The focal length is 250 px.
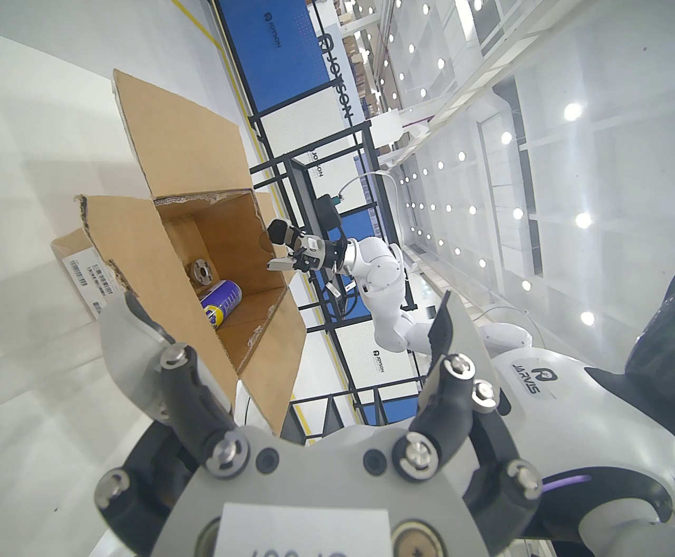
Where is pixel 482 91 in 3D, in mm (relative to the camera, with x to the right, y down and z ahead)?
(2740, -3274, 4076)

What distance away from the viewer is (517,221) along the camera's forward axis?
14.278 feet

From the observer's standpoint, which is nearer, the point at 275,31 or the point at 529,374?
the point at 529,374

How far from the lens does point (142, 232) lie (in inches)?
8.12

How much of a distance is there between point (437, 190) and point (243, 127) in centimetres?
478.3

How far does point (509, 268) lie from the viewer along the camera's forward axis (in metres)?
4.744

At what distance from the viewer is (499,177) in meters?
4.370

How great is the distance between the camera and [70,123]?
0.332m

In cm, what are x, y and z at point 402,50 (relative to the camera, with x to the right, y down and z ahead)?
(155.4, -453.3, 467.1)

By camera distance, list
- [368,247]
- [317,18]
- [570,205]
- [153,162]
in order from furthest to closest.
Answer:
1. [570,205]
2. [317,18]
3. [368,247]
4. [153,162]

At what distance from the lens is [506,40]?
3077 mm

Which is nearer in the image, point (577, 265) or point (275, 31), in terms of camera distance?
point (275, 31)

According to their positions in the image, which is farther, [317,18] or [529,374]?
[317,18]

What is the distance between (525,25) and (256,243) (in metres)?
4.757

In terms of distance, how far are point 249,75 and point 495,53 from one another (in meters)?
3.486

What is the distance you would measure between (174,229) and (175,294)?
32.2cm

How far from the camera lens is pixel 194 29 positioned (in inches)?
84.49

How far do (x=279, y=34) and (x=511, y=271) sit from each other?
527.0cm

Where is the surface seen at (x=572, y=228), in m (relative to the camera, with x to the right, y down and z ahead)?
(3.890, -0.848, 3.695)

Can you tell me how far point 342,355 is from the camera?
3574 millimetres

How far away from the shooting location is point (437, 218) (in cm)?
606.3

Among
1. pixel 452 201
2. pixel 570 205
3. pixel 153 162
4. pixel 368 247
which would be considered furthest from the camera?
pixel 452 201

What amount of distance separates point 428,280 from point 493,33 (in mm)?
4396
